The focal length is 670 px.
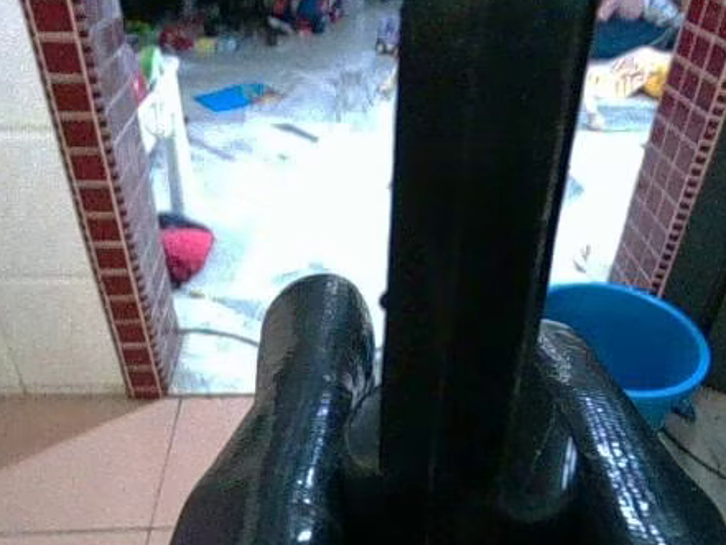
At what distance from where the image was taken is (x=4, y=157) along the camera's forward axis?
932mm

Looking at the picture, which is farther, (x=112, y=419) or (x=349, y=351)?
(x=112, y=419)

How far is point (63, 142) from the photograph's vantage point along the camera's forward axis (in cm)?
91.4

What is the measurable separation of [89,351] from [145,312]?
136 millimetres

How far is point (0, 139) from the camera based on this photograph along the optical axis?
0.917 m

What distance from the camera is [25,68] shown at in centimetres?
86.5

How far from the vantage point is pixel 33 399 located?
1157mm

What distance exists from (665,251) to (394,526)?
114.0cm

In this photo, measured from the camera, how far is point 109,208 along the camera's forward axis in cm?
96.9

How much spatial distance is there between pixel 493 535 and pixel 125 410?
118.0 centimetres

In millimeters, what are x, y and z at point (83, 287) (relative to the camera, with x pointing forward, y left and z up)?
(1049, 428, -24)

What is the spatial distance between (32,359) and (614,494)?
1224 mm

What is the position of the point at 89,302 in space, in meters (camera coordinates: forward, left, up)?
(1.066, 0.426, -0.048)

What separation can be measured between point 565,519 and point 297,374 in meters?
0.031

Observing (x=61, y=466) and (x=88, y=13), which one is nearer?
(x=88, y=13)

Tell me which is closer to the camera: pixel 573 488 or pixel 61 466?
pixel 573 488

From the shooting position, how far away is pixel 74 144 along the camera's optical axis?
36.03 inches

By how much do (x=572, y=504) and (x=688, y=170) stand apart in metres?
1.090

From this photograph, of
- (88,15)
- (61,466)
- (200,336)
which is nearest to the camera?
(88,15)

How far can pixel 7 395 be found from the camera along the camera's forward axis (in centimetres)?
115.8

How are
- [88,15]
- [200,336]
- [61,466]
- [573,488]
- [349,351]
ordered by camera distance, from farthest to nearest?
[200,336] → [61,466] → [88,15] → [349,351] → [573,488]

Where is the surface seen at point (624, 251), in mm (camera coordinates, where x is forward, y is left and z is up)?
(1235, -482, 38)

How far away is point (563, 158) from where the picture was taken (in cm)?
5.7
